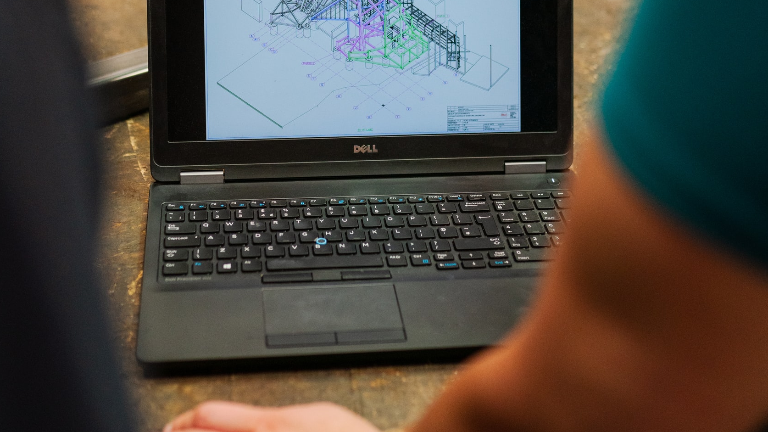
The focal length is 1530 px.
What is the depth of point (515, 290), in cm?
130.9
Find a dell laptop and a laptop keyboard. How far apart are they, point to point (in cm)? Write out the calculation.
Dell laptop: pixel (352, 120), depth: about 141.7 cm
Laptop keyboard: pixel (358, 236), depth: about 135.0 cm
Difference across the image: about 9.7 cm
Depth difference = 141.7 - 135.0 = 6.7 cm
Straight-line distance = sqrt(difference across the image^2 + depth difference^2) = sqrt(9.7^2 + 6.7^2) = 11.8 cm
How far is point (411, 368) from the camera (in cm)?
126.5
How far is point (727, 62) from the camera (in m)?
0.94
